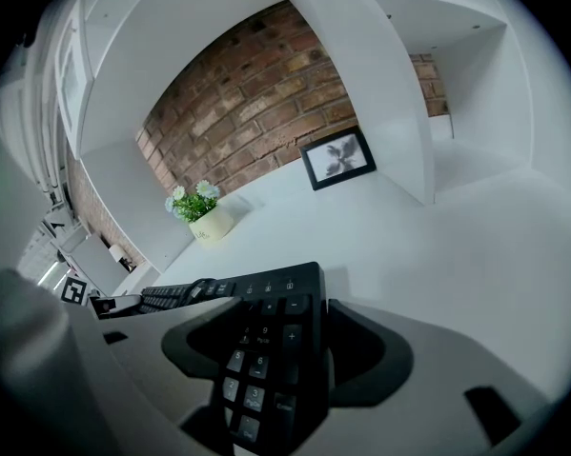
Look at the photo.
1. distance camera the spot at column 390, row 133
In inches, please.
6.4 inches
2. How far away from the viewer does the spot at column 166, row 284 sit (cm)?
31.8 centimeters
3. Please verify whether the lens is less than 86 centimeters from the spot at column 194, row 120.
yes
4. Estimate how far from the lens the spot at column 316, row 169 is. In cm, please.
32.4 centimeters
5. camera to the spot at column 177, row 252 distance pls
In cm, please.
47.3 centimeters
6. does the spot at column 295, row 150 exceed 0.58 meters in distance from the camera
no
